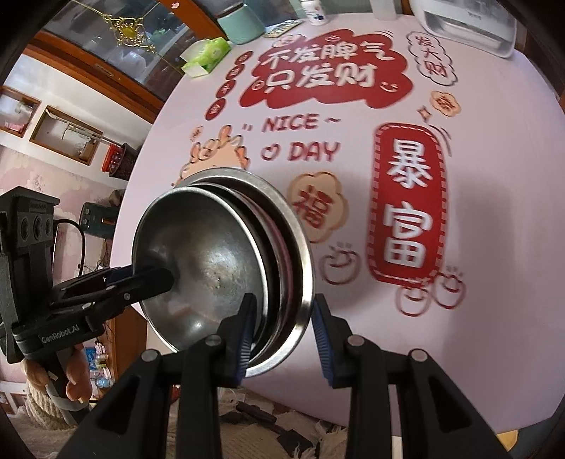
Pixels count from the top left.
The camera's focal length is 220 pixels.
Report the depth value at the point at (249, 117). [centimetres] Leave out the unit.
33.9
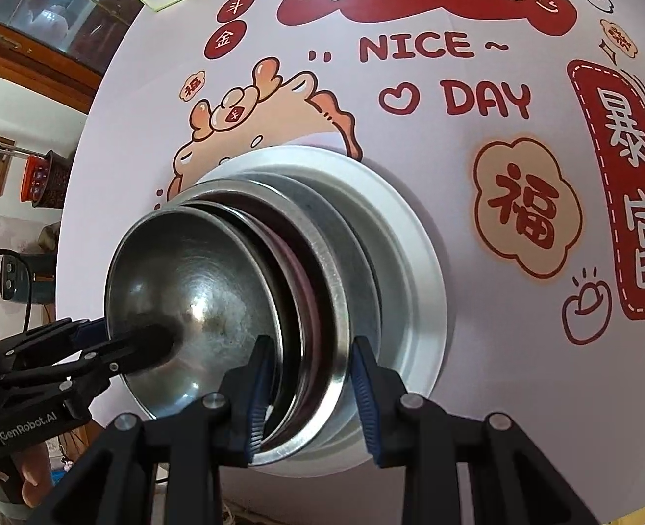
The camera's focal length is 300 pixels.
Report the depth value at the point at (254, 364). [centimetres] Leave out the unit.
9.5
